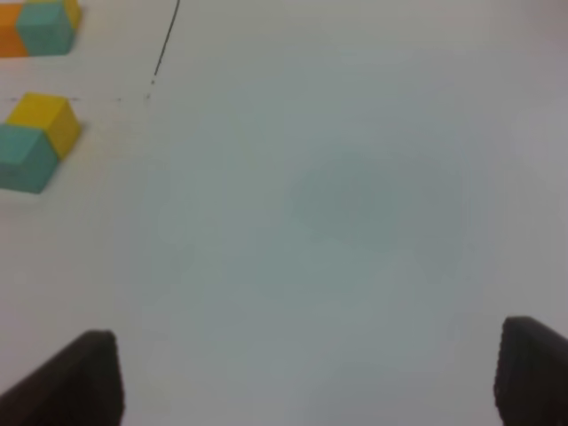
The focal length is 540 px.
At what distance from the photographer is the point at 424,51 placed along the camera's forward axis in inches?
21.83

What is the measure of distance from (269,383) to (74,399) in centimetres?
25.7

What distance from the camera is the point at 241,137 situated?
0.476 m

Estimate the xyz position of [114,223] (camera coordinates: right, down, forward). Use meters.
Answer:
(-0.132, 0.007, 0.416)

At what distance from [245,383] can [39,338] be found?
139mm

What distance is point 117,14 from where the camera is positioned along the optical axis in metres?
0.591

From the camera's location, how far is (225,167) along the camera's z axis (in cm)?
45.4

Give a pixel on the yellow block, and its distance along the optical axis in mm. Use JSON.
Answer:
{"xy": [43, 120], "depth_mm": 439}

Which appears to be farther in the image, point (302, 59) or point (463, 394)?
point (302, 59)

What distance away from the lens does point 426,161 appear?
1.499ft

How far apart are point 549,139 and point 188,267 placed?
32.6 cm

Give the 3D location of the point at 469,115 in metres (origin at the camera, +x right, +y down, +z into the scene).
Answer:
(0.166, -0.089, 0.493)

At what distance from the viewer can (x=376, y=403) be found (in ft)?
1.090

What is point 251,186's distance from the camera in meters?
0.440

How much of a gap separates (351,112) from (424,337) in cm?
22.5

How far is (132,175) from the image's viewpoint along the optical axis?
0.448 metres

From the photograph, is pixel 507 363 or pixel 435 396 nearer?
pixel 507 363
